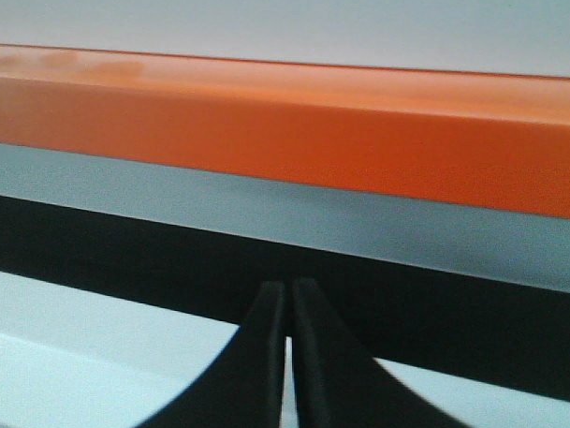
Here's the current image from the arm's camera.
farther item, the point at [389, 245] vs the point at [457, 319]:
the point at [457, 319]
farther item, the point at [334, 326] vs the point at [146, 141]:
the point at [146, 141]
farther item, the point at [342, 151] vs the point at [413, 392]:
the point at [342, 151]
viewer distance to the point at [239, 391]:
6.8cm
